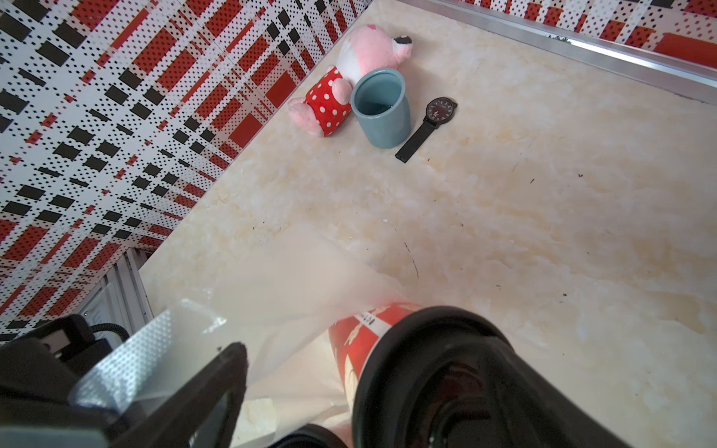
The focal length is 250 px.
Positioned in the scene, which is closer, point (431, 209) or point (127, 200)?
point (431, 209)

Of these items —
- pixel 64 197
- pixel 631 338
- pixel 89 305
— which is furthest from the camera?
pixel 89 305

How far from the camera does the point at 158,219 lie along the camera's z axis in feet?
1.75

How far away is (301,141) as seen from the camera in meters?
0.45

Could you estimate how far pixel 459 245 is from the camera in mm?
311

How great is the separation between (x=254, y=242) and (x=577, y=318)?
0.43 metres

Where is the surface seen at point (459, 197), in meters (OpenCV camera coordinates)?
(0.129, -0.028, 0.330)

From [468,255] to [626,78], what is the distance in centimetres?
28.2

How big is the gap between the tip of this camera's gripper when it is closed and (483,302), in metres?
0.24

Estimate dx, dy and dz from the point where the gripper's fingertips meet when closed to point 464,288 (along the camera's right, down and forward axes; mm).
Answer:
(121, 24, 200)

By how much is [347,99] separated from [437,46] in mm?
190

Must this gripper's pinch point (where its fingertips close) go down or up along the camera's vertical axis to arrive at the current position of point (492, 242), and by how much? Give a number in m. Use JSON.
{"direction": "up", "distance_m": 0.026}

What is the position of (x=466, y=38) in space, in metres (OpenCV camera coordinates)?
(0.169, -0.273, 0.403)

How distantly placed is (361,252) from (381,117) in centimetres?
17.0

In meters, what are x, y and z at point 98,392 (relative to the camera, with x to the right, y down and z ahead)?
(-0.092, 0.056, 0.087)

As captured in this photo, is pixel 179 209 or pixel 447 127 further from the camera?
pixel 179 209

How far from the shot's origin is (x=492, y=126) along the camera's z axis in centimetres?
34.4

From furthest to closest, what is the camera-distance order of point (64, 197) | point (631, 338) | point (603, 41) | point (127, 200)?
point (127, 200) > point (64, 197) > point (603, 41) > point (631, 338)

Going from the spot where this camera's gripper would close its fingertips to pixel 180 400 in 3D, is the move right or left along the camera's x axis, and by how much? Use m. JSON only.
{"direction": "left", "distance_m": 0.048}

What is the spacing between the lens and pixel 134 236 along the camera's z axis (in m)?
0.52

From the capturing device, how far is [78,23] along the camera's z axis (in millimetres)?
324

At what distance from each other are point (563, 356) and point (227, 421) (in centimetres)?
30.1

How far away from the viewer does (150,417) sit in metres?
0.06

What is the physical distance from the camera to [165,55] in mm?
396

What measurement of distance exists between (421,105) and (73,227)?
630mm

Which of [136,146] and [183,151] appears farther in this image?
[183,151]

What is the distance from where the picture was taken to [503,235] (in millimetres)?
299
